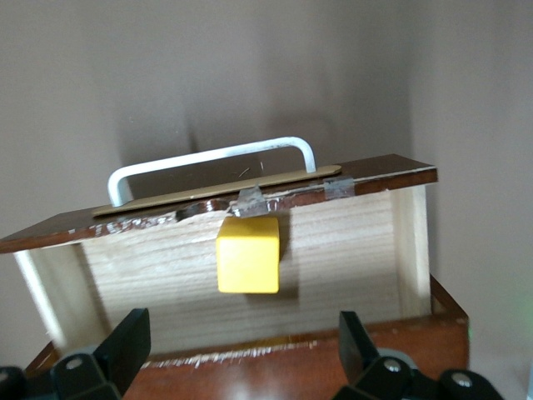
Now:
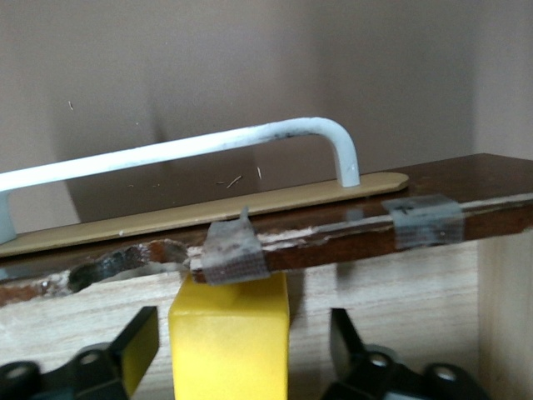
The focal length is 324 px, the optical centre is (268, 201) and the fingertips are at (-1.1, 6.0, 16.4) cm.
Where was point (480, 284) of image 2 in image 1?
[394, 231]
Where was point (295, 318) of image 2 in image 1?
[284, 253]
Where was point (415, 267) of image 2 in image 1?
[355, 221]
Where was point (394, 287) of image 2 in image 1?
[343, 233]
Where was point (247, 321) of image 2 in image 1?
[257, 241]
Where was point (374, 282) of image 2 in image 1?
[331, 230]
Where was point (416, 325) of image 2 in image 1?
[358, 257]
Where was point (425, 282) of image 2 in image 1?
[361, 230]
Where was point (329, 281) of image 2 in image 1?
[304, 230]
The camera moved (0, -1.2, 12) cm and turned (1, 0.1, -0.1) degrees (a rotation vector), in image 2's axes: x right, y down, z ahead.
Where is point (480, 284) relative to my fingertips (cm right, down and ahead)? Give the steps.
Match in image 1: (394, 231)
Lens distortion: small
With the camera's turn undone = (394, 231) rotated by (-1, -0.1, 0.1) degrees = (394, 237)
Disparity in x = 394 - 480 = -86 px
Pixels from centre = 394 - 268 = 126 px
Depth = (focal length * move right - pixels from centre * move ahead) / disparity = (324 * 0 - 126 * 12) / (-86) = (0 - 1512) / (-86) = -1512 / (-86) = 17.6 cm
Right of the camera ≈ 11.7 cm
Down from the camera ≈ 4.6 cm
Offset = (right, down, depth) - fingertips = (11.7, 4.6, 17.6) - (-1.1, 6.0, 16.4) = (12.8, -1.4, 1.2) cm
If I closed now, would that point be between the fingertips? no
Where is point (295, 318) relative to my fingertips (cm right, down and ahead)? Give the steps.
Match in image 1: (284, 253)
Lens distortion: small
With the camera's turn undone = (284, 253) rotated by (-1, -0.1, 0.1) degrees = (283, 259)
Disparity in y = 259 - 318 = -59 px
Pixels from centre = 259 - 201 = 58 px
Depth = (focal length * move down - pixels from centre * move ahead) / disparity = (324 * (-1.2) - 58 * 12) / (-59) = (-388.8 - 696) / (-59) = -1084.8 / (-59) = 18.4 cm
Right of the camera = (x - centre x) * depth / focal length = (295 - 268) * 18.4 / 324 = 1.5 cm
Down from the camera = (y - centre y) * depth / focal length = (318 - 201) * 18.4 / 324 = 6.6 cm
Offset = (right, down, depth) - fingertips = (1.5, 6.6, 18.4) - (-1.1, 6.0, 16.4) = (2.6, 0.6, 2.0) cm
If I closed now, would that point be between the fingertips? no
